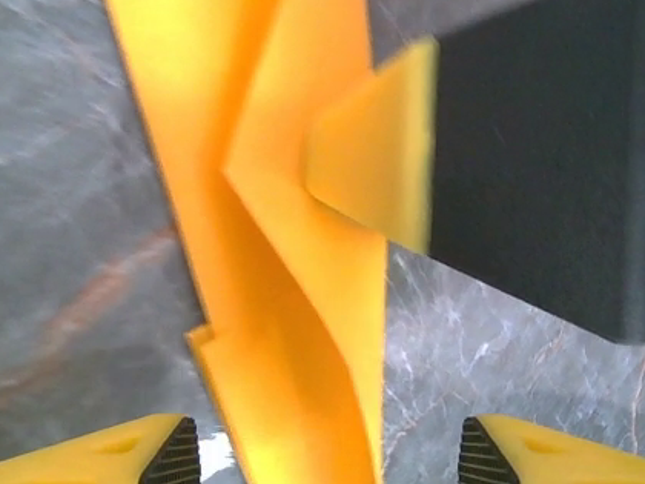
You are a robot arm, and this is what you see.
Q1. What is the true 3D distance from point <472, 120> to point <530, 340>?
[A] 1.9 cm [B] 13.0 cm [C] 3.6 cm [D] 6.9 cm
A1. B

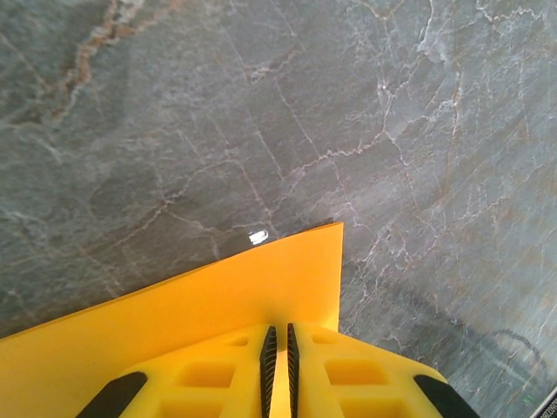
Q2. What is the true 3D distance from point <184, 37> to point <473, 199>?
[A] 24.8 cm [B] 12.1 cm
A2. B

